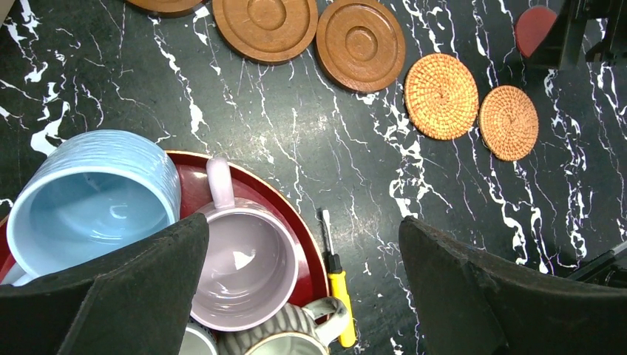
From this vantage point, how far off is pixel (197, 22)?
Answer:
12 inches
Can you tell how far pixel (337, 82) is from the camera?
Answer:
14 inches
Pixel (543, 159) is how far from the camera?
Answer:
17 inches
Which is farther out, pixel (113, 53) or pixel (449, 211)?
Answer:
pixel (449, 211)
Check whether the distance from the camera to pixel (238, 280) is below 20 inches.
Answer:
yes
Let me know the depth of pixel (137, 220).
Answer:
11 inches
